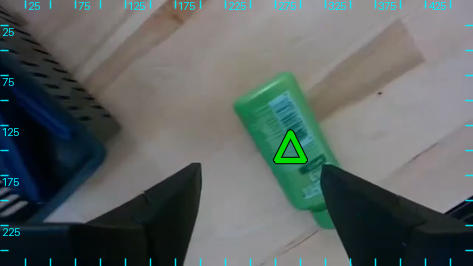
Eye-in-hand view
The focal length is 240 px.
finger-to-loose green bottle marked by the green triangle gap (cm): 2.9
